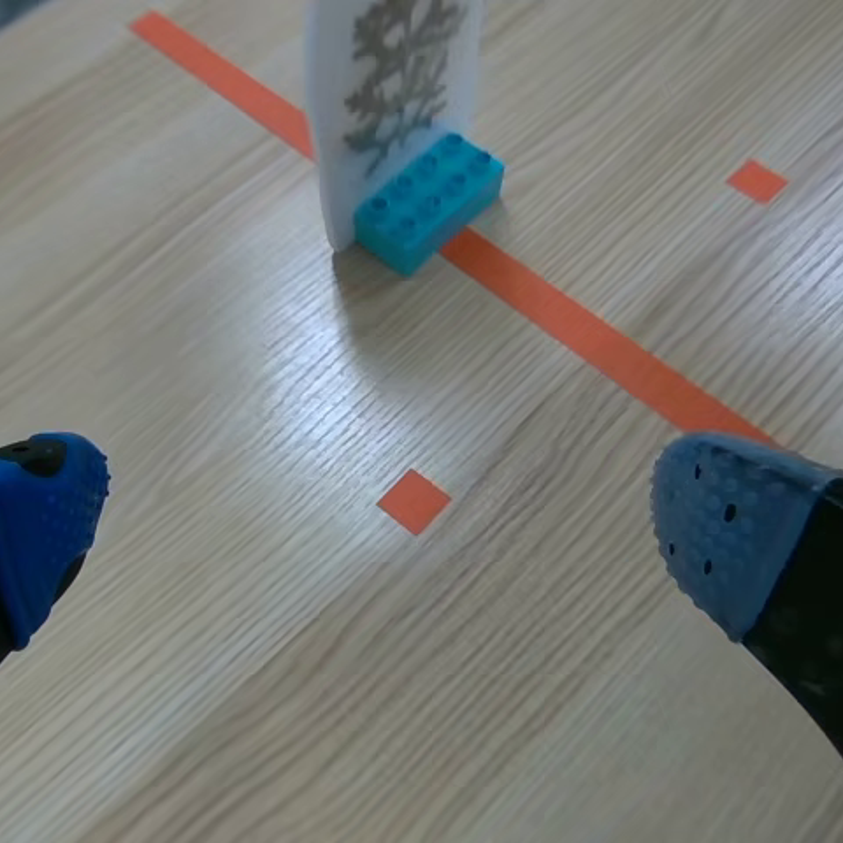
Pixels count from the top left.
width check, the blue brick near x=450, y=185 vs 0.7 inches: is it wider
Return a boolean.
true
